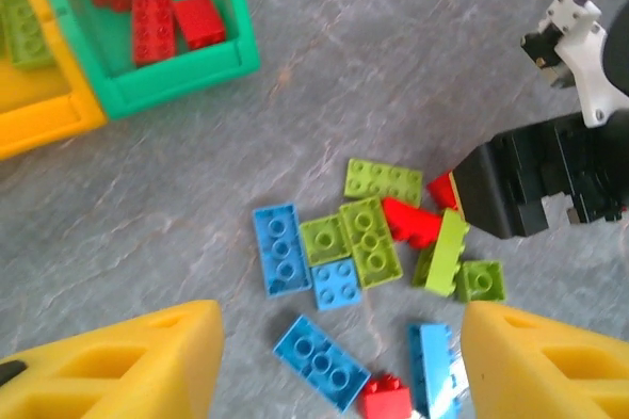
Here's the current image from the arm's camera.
the green bin located at 172,83 offset from gripper (L/R): Left 128 mm.
the green bin located at 172,83 forward separation from the fingertips along the approach axis: 237 mm.
